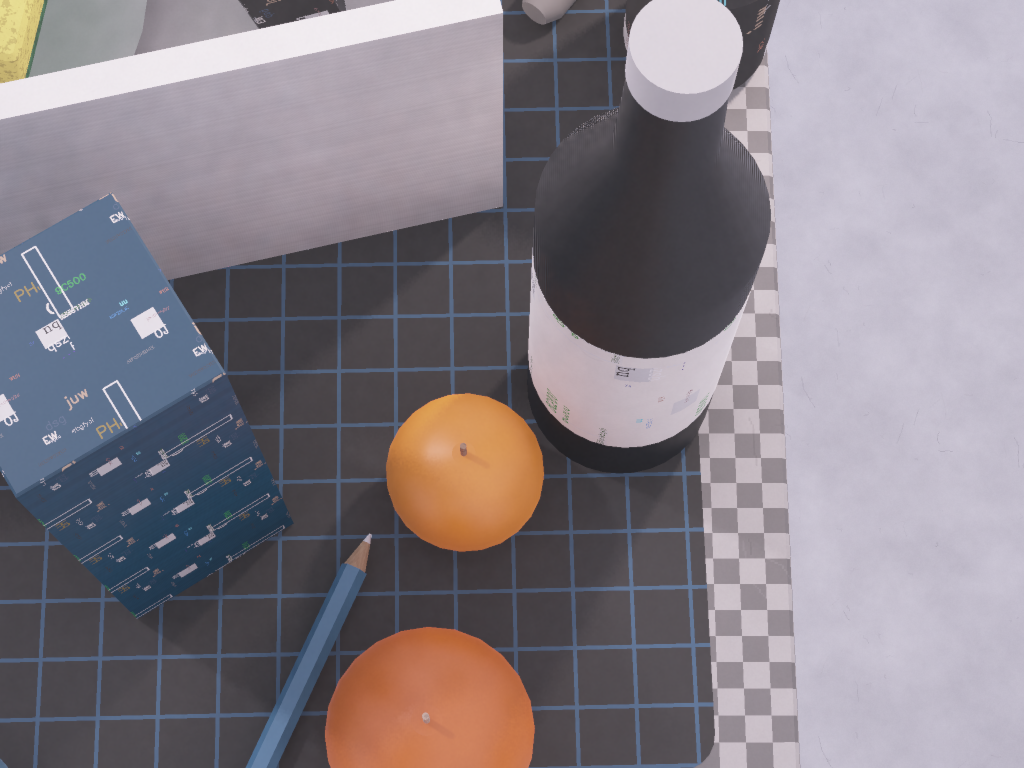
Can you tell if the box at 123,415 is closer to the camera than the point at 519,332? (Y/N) Y
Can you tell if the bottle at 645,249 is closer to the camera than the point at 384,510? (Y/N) Y
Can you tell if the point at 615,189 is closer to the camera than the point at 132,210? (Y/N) Y
